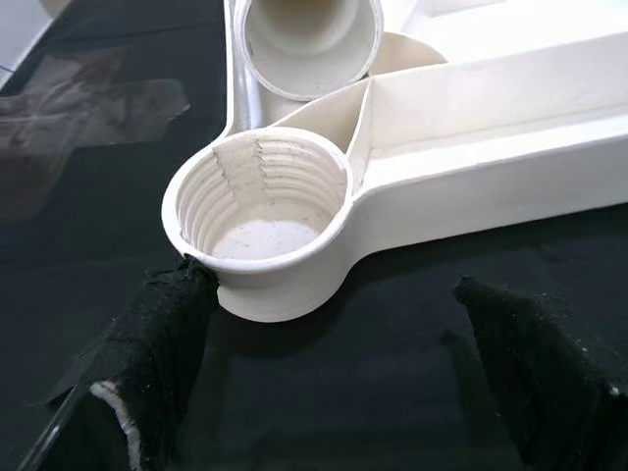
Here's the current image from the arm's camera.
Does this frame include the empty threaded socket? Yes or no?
yes
